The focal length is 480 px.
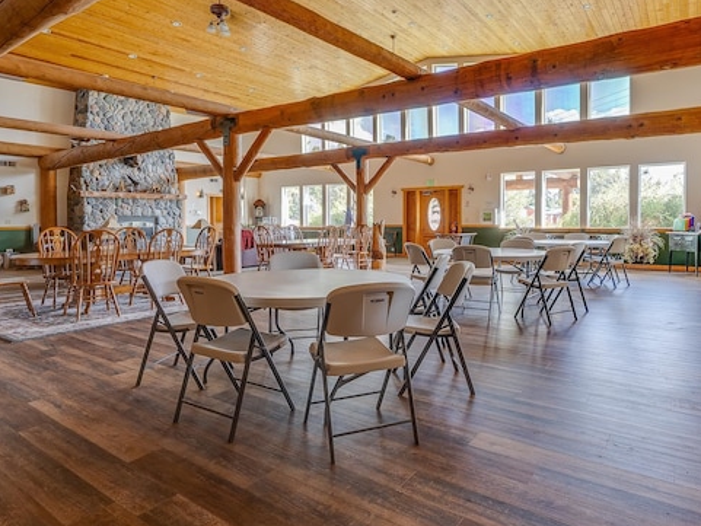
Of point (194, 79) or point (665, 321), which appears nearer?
point (665, 321)

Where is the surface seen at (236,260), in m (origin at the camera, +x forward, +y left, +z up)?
(6.46, 1.49, 0.05)

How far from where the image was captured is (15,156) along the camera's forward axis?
9795mm

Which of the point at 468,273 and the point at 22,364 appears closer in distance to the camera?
the point at 468,273

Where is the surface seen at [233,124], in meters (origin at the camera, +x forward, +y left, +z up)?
(6.36, 1.52, 1.83)

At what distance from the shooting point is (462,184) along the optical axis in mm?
12179

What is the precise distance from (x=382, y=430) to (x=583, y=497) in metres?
0.93

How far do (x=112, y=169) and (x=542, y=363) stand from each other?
9.97 meters

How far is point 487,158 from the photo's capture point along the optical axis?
38.4 ft

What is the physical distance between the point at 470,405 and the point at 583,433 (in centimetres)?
59

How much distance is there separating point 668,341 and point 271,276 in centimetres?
329

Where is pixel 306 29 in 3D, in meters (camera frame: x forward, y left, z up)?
(4.33, 0.39, 2.12)

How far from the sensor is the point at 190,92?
10632mm

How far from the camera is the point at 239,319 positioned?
228cm

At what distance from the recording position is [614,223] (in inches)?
394

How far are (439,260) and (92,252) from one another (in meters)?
3.88

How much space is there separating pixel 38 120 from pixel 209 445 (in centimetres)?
992

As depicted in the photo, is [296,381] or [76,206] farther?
[76,206]

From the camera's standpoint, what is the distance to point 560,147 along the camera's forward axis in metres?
10.1

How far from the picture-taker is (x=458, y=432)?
2.36 meters

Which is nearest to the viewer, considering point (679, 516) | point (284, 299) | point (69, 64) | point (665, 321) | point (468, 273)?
point (679, 516)

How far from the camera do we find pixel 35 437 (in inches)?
94.4

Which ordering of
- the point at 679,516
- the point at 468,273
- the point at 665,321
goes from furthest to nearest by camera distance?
1. the point at 665,321
2. the point at 468,273
3. the point at 679,516
